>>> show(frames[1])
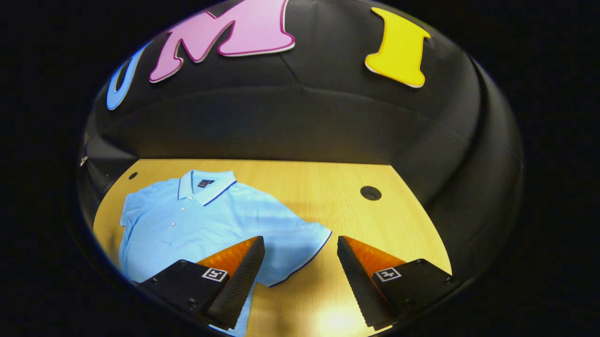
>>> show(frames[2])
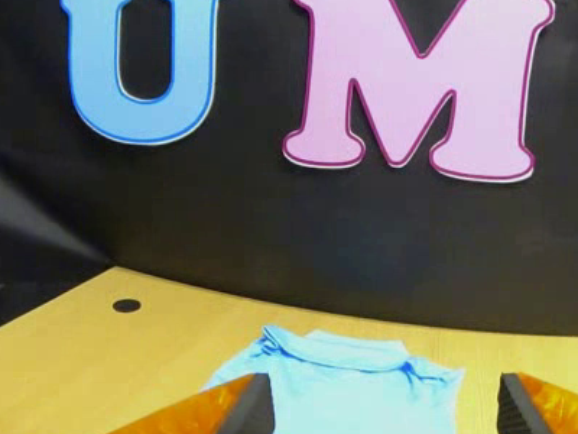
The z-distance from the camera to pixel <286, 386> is 0.61 metres.
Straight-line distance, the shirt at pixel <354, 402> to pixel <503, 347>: 0.28 metres.
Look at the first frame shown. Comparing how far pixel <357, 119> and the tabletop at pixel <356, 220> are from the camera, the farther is pixel <357, 119>.
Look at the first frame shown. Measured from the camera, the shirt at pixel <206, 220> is 0.24 metres away.
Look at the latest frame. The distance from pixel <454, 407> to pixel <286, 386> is 0.23 metres.
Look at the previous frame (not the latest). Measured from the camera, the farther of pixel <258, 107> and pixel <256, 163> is pixel <256, 163>.
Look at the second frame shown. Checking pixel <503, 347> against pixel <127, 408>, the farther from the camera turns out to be pixel <503, 347>.
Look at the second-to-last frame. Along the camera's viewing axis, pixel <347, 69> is 0.22 metres out.
